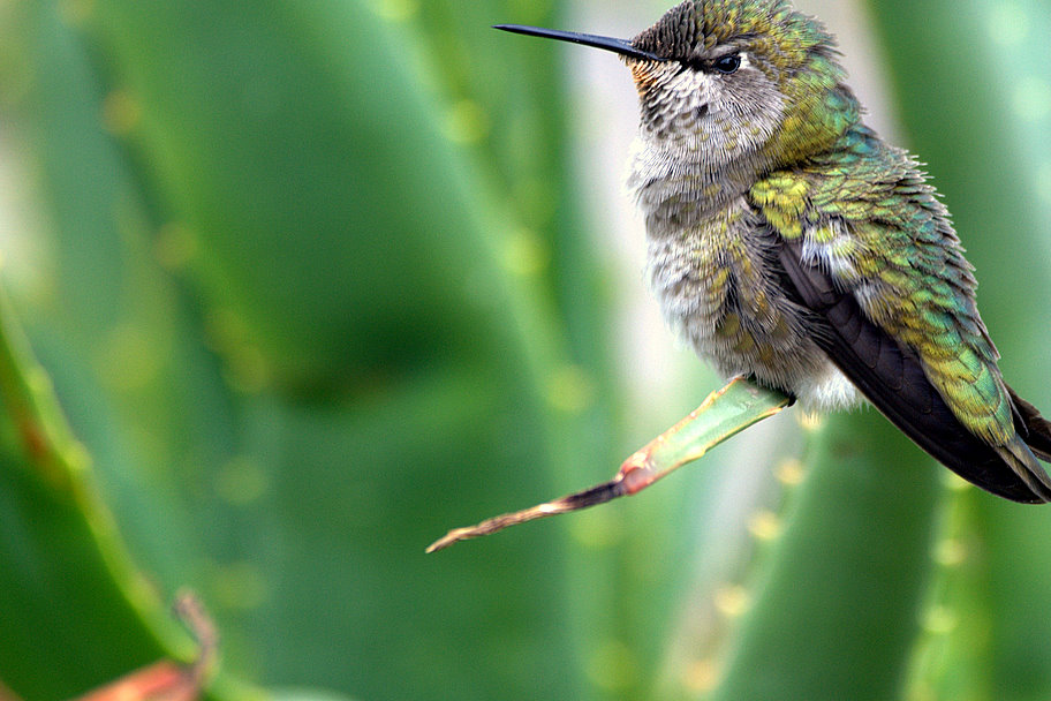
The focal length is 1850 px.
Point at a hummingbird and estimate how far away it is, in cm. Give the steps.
Pixel: (813, 239)
Endpoints: (647, 31), (1020, 499)
Apparent size = √((1020 − 647)² + (499 − 31)²) = 598 px
Real size ≈ 7.5 cm
Depth = focal length × real size / apparent size = 1850 × 7.5 / 598 = 23.2 cm
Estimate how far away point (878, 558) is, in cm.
27.3
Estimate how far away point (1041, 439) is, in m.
0.214
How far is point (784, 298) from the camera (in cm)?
24.0
